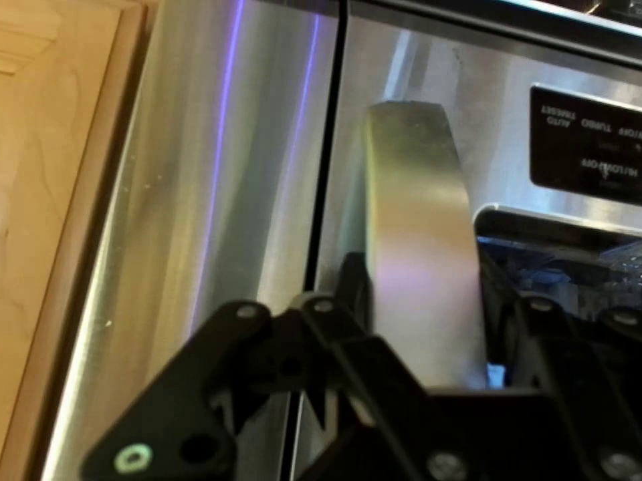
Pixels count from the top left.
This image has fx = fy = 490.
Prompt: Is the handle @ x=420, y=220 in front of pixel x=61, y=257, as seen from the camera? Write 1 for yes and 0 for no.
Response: 1

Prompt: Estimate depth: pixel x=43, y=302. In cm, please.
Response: approx. 24 cm

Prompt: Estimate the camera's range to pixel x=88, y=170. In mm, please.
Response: approx. 257 mm

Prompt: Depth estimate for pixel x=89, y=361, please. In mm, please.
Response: approx. 160 mm

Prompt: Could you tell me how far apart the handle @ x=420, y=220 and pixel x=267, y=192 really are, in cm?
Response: approx. 6 cm

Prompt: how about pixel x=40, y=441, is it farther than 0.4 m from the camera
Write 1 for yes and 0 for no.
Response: 0

